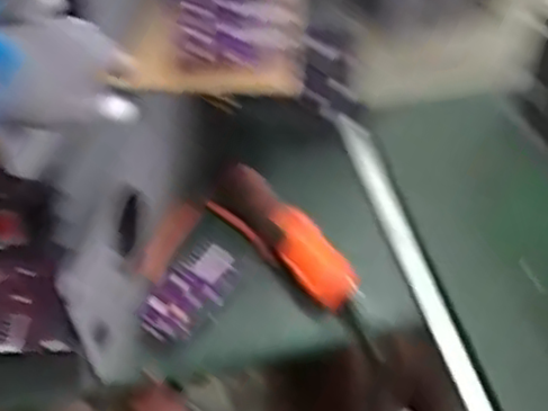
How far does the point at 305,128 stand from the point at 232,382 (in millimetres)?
461

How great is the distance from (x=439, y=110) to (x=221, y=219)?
1.275 feet

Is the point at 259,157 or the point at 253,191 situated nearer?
the point at 253,191

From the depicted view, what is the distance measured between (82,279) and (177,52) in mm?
281

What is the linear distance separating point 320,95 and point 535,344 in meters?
0.377

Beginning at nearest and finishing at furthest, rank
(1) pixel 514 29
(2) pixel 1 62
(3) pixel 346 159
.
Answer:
(2) pixel 1 62 → (3) pixel 346 159 → (1) pixel 514 29

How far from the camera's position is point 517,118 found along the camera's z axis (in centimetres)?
96.7

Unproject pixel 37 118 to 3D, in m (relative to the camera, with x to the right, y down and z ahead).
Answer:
(-0.170, -0.062, 0.560)

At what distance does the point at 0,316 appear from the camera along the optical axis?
74.3cm

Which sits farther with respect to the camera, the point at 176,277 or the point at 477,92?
the point at 477,92

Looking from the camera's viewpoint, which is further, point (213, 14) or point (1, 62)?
point (213, 14)

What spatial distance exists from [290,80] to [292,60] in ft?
0.080

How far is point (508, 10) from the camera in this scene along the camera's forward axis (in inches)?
43.37

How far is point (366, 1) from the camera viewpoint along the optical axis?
1133 mm

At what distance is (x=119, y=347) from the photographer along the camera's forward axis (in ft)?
2.340

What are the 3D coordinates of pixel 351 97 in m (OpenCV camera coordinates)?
(0.092, -0.127, 0.917)

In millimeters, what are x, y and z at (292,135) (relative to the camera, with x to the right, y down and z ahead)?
(22, -86, 964)

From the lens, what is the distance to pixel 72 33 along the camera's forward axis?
0.620 m

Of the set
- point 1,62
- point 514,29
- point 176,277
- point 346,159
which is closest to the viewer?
point 1,62

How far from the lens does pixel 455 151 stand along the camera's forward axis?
103.3 cm

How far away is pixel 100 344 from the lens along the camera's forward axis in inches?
26.60

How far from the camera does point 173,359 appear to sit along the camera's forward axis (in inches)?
28.56

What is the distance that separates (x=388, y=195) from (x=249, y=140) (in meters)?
0.201
